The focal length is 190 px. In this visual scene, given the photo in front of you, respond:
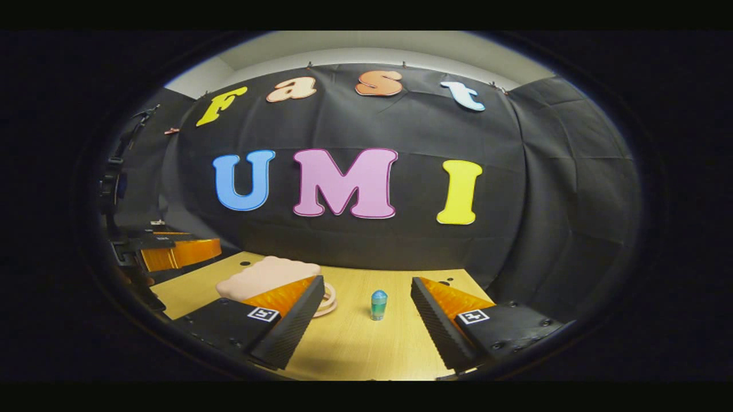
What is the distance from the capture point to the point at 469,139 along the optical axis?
2.044 ft

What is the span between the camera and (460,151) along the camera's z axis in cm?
62.8

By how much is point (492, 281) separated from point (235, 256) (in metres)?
1.344

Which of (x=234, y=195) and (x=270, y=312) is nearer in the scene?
(x=270, y=312)

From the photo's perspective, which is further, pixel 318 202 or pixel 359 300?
pixel 318 202

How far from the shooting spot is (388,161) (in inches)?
25.01

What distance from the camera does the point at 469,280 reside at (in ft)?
2.045

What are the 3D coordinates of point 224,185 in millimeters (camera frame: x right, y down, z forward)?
(-646, -130, 628)

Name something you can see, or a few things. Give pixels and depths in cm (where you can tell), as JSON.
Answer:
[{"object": "table", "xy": [355, 349]}, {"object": "little blue-green skin care bottle", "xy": [379, 304], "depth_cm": 39.2}]

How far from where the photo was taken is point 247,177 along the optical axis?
63.0 centimetres

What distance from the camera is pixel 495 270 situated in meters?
0.705

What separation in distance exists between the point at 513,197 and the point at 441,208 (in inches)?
15.66

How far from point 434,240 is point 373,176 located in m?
0.365

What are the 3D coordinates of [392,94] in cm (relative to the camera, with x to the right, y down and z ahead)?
(10.7, -56.6, 62.8)

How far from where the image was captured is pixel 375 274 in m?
0.708

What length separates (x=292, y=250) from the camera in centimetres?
71.8

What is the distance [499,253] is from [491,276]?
0.482ft

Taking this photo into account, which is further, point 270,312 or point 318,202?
point 318,202
